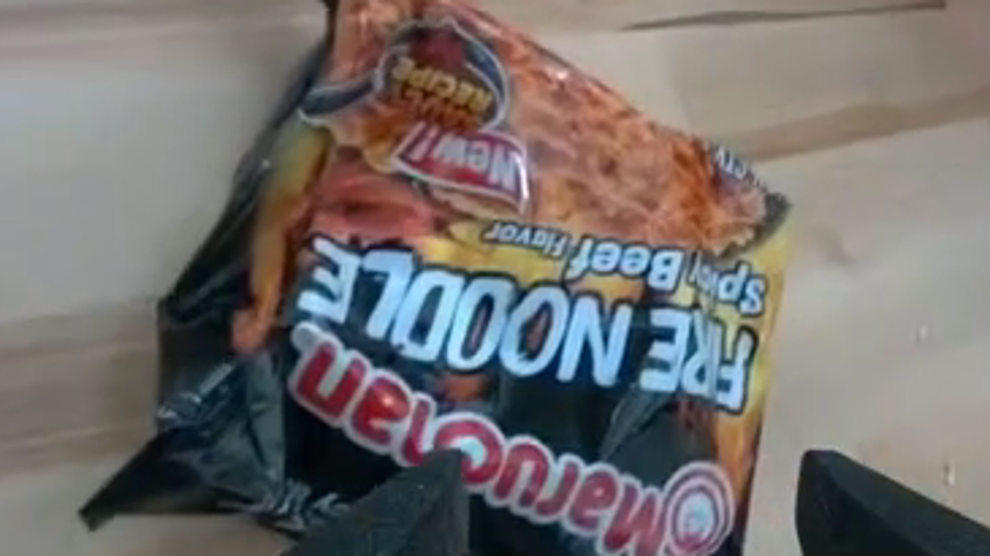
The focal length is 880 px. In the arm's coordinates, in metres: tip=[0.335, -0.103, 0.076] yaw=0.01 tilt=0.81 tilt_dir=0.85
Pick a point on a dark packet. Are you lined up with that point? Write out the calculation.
Dark packet: pixel (492, 391)
Where the gripper would land, going straight down: (373, 503)
Error right in the picture ≈ 0.007 m
Error up in the picture ≈ 0.019 m
Picture right, in the arm's axes = (cos(yaw), sin(yaw)) = (cos(0.01), sin(0.01)) = (1.000, 0.010)
Picture up, in the arm's axes = (-sin(yaw), cos(yaw)) = (-0.010, 1.000)
Move = error right × picture right + error up × picture up = 0.007 × (1.000, 0.010) + 0.019 × (-0.010, 1.000) = (0.007, 0.019) m
Target = tip + move = (0.335, -0.103) + (0.007, 0.019) = (0.342, -0.084) m
Length of the move = √(0.007² + 0.019²) = 0.02025 m
Lined up (within 0.02 m)? 0.02025 ≥ 0.02, so no
